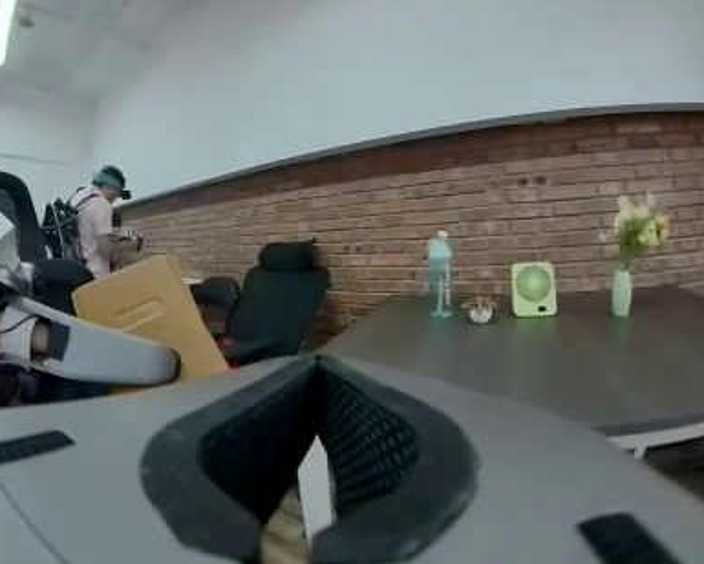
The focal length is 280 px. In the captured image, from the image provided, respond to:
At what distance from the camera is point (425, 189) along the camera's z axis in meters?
1.120

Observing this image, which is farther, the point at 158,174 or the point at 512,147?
the point at 158,174

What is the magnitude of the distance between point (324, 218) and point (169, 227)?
1505 millimetres

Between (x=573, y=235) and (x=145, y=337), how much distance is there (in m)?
1.258

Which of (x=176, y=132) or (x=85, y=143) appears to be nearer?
(x=176, y=132)

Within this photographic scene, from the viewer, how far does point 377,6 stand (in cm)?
88.6

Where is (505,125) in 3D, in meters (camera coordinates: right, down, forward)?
(0.638, -0.601, 0.931)

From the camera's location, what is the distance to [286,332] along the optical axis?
1128mm

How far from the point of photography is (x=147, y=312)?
165 mm

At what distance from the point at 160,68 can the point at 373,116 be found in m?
2.207

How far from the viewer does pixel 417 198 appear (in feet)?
3.742

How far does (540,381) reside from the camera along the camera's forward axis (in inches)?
18.34

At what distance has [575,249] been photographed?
3.021 feet

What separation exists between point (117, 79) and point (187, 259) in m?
2.655

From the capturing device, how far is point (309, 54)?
1067 millimetres

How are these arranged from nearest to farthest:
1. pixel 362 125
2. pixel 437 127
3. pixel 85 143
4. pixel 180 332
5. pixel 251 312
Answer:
1. pixel 180 332
2. pixel 437 127
3. pixel 362 125
4. pixel 251 312
5. pixel 85 143

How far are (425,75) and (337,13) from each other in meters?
0.617

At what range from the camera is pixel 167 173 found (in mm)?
1687

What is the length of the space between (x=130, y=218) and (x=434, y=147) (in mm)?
2906

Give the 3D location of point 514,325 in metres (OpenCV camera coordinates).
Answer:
(0.463, 0.135, 0.752)

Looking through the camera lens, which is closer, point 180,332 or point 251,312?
point 180,332

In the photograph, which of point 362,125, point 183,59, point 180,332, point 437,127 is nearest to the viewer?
point 180,332

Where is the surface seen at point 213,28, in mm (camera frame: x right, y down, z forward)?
(-984, -1771, 1303)
